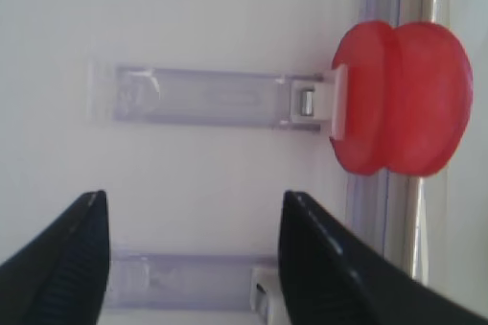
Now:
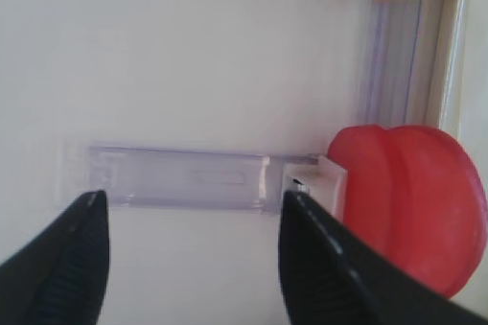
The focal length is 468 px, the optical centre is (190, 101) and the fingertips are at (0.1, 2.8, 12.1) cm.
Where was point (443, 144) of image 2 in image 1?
[440, 36]
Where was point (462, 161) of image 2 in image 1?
[456, 49]
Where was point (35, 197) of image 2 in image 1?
[69, 114]
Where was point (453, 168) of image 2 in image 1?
[448, 56]
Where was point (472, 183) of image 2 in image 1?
[464, 69]
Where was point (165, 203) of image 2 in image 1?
[185, 120]
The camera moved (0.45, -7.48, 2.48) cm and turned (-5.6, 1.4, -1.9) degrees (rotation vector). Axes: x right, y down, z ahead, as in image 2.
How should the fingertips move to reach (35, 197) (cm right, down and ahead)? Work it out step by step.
Same point in image 1: (69, 114)
Lens distortion: small
Corrected for the turn = (69, 114) rotated by (5.6, -1.4, 1.9) degrees = (57, 64)
Shift in y = 64 - 197 = -133 px
Pixels from centre = 64 - 101 = -37 px
Depth = (focal length · move down - pixels from centre · move ahead) / shift = (468 · (-7.48) - (-37) · 2.48) / (-133) = (-3500.64 - (-91.76)) / (-133) = -3408.88 / (-133) = 25.6 cm
Right of the camera = (x - centre x) · depth / focal length = (35 - 190) · 25.6 / 468 = -8.5 cm
Down from the camera = (y - centre y) · depth / focal length = (197 - 101) · 25.6 / 468 = 5.3 cm
Offset = (right, down, depth) - fingertips = (-8.5, 5.3, 25.6) - (0.1, 2.8, 12.1) = (-8.6, 2.5, 13.5) cm
Is that point where the fingertips would close? no
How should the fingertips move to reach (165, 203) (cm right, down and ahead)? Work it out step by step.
Same point in image 1: (185, 120)
Lens distortion: small
Corrected for the turn = (185, 120) rotated by (5.6, -1.4, 1.9) degrees = (174, 74)
Shift in y = 74 - 203 = -129 px
Pixels from centre = 74 - 101 = -27 px
Depth = (focal length · move down - pixels from centre · move ahead) / shift = (468 · (-7.48) - (-27) · 2.48) / (-129) = (-3500.64 - (-66.96)) / (-129) = -3433.68 / (-129) = 26.6 cm
Right of the camera = (x - centre x) · depth / focal length = (165 - 190) · 26.6 / 468 = -1.4 cm
Down from the camera = (y - centre y) · depth / focal length = (203 - 101) · 26.6 / 468 = 5.8 cm
Offset = (right, down, depth) - fingertips = (-1.4, 5.8, 26.6) - (0.1, 2.8, 12.1) = (-1.5, 3.0, 14.5) cm
Is that point where the fingertips would close? no
